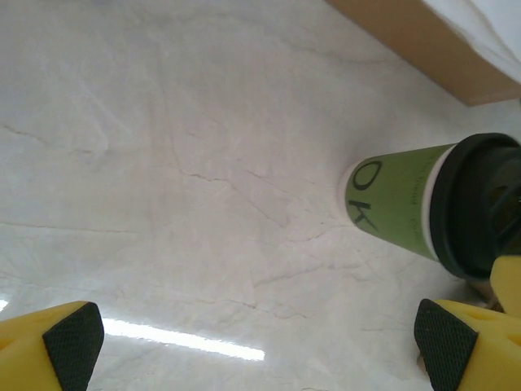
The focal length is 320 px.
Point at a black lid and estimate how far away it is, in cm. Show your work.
Position in the image: (476, 193)
Edges: (475, 135), (475, 278)
Span in the image = 278 - 135 = 143 px
Physical span ≈ 8.1 cm
Distance from the camera = focal length * physical span / span in the image = 320 * 8.1 / 143 = 18.1 cm
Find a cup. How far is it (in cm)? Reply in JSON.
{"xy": [444, 201], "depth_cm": 17.2}
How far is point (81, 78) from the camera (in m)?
0.193
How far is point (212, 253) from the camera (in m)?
0.236
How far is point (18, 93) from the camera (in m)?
0.181
